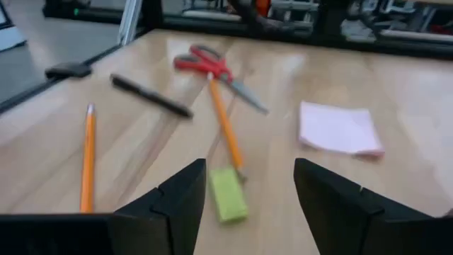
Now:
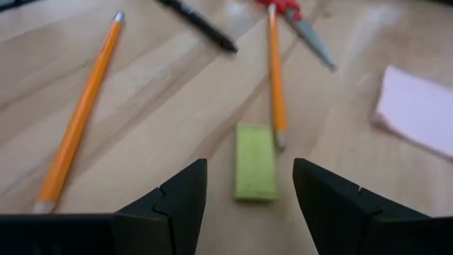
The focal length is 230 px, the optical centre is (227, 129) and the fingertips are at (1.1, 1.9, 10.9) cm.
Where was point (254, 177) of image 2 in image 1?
[230, 203]
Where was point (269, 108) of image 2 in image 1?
[228, 154]
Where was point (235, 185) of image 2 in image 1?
[218, 213]
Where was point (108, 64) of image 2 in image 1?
[95, 148]
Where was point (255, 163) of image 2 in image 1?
[228, 194]
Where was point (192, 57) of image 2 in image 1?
[160, 129]
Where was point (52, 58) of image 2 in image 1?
[43, 155]
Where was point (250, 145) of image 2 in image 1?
[221, 183]
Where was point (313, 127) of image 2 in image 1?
[262, 159]
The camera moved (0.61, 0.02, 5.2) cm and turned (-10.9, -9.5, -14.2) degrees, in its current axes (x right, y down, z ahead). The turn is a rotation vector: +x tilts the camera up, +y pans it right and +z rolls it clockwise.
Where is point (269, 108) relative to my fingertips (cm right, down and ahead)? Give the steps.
Match in image 1: (228, 154)
Lens distortion: small
Without the rotation = (228, 154) rotated by (10.9, 9.5, 14.2) degrees = (265, 115)
Disparity in y = 115 - 108 = 7 px, too small to triangulate
Estimated depth ≈ 15.2 cm
Right of the camera = (x - centre x) × depth / focal length = (269 - 227) × 15.2 / 230 = 2.8 cm
Down from the camera = (y - centre y) × depth / focal length = (108 - 129) × 15.2 / 230 = -1.4 cm
From the fingertips = (right, down, depth) - fingertips = (2.8, -1.4, 15.2) - (1.1, 1.9, 10.9) = (1.7, -3.3, 4.3) cm
Between the fingers? no
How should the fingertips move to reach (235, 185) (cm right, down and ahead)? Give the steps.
Match in image 1: (218, 213)
Lens distortion: small
Without the rotation = (218, 213) rotated by (10.9, 9.5, 14.2) degrees = (241, 167)
Disparity in y = 167 - 185 = -18 px
Pixels from centre = 167 - 129 = 38 px
Depth = (focal length × move down - pixels from centre × move ahead) / disparity = (230 × 0.02 - 38 × 5.2) / (-18) = (4.6 - 197.6) / (-18) = -193 / (-18) = 10.7 cm
Right of the camera = (x - centre x) × depth / focal length = (235 - 227) × 10.7 / 230 = 0.4 cm
Down from the camera = (y - centre y) × depth / focal length = (185 - 129) × 10.7 / 230 = 2.6 cm
From the fingertips = (right, down, depth) - fingertips = (0.4, 2.6, 10.7) - (1.1, 1.9, 10.9) = (-0.7, 0.7, -0.2) cm
Between the fingers? yes
